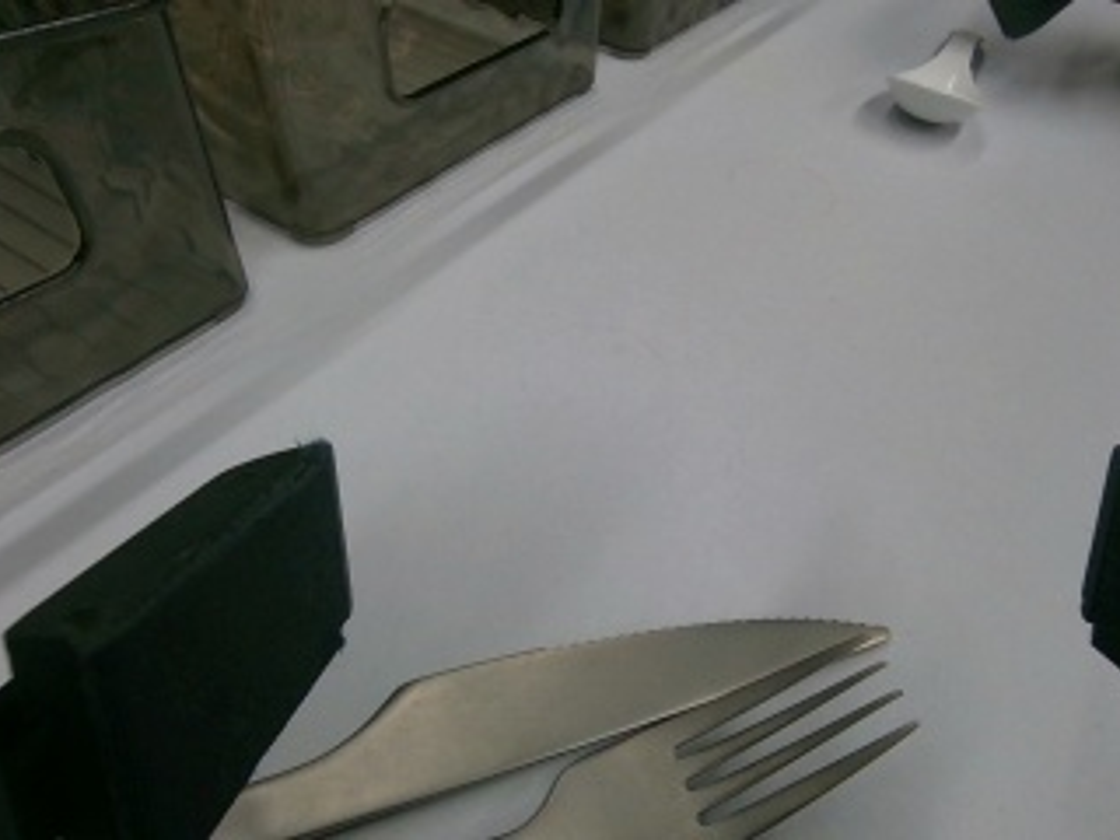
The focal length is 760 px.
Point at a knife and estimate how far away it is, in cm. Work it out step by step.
Location: (484, 719)
Edges: (524, 655), (558, 755)
Size in pixels = √((558 - 524)² + (755 - 655)²) = 106 px
Real size ≈ 2.0 cm
Depth = focal length · real size / size in pixels = 760 · 2.0 / 106 = 14.3 cm
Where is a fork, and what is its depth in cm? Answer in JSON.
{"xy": [649, 789], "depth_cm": 13.4}
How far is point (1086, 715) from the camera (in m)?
0.155
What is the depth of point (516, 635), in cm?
15.2
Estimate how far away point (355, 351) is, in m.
0.198
